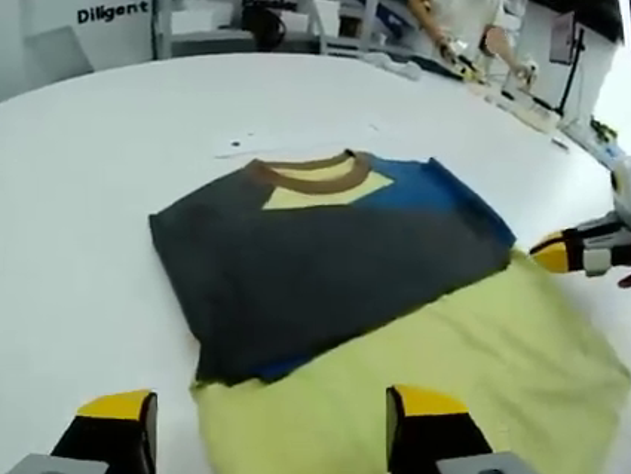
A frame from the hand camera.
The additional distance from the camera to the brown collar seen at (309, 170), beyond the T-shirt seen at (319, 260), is 3.8 inches.
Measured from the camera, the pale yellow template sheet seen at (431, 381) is 6.9 inches away.
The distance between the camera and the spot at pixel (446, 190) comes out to 13.6 inches.
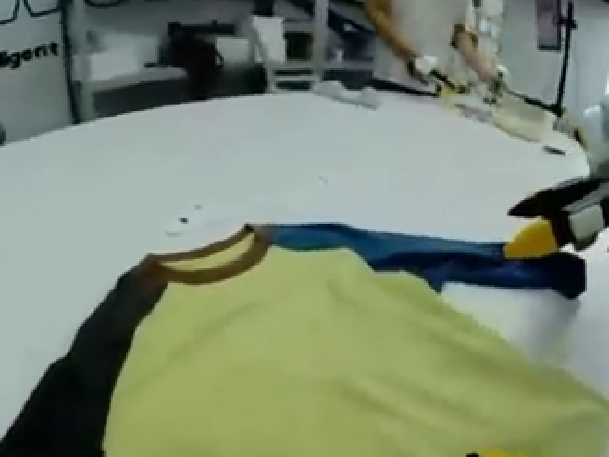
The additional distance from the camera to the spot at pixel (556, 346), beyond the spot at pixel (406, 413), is 3.2 inches.
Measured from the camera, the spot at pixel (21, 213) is 17.5 inches away.
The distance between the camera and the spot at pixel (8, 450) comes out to 6.6 inches.
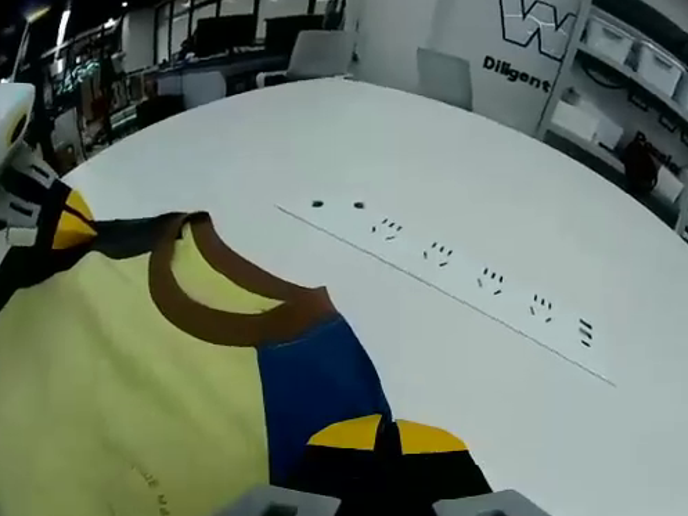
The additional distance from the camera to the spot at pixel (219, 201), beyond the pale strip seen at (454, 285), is 2.3 inches.
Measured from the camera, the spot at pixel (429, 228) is 8.8 inches away.
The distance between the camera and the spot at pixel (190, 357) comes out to 5.0 inches.
